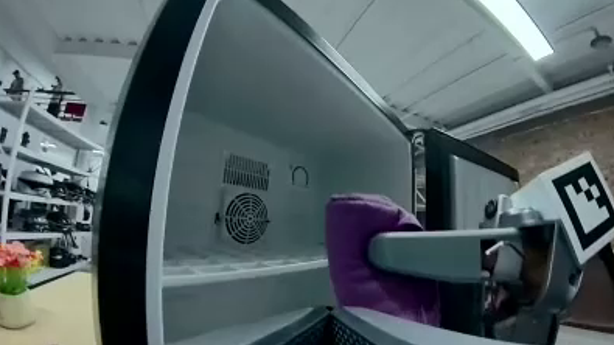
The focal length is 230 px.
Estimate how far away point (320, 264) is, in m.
0.254
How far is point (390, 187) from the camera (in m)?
0.412
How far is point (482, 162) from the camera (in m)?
0.460
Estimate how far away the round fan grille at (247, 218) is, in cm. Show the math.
Actual size ≈ 8.1 cm
Endpoints: (247, 193), (247, 243)
Size in pixels = 243 - 193 = 50 px
Distance = focal length · actual size / size in pixels = 230 · 8.1 / 50 = 37.3 cm
